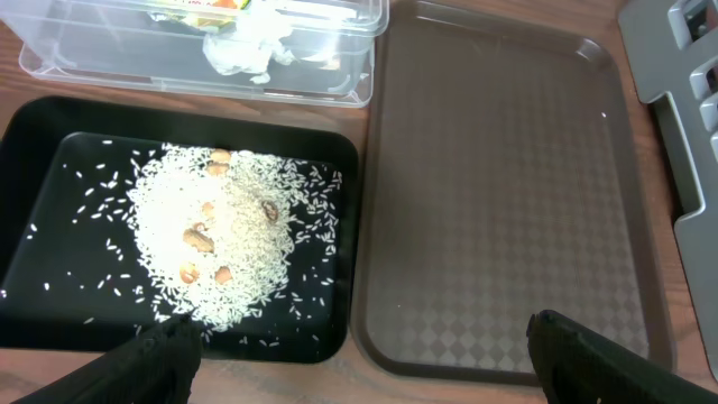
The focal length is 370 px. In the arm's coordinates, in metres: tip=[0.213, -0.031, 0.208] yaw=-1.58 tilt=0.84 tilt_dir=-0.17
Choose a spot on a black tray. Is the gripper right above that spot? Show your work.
Black tray: at (61, 127)
Spot straight below the gripper: (311, 340)
Gap right in the image ≈ -0.226 m
Gap up in the image ≈ 0.170 m
Image right, in the arm's axes = (cos(yaw), sin(yaw)) = (cos(-1.58), sin(-1.58)) = (-0.009, -1.000)
Image up, in the arm's axes = (-sin(yaw), cos(yaw)) = (1.000, -0.009)
Move = gap right × image right + gap up × image up = -0.226 × (-0.009, -1.000) + 0.170 × (1.000, -0.009) = (0.172, 0.224) m
Target = tip + move = (0.213, -0.031) + (0.172, 0.224) = (0.385, 0.193) m
Length of the move = √(0.172² + 0.224²) = 0.282 m
Lined up (within 0.02 m)? 0.282 ≥ 0.02, so no
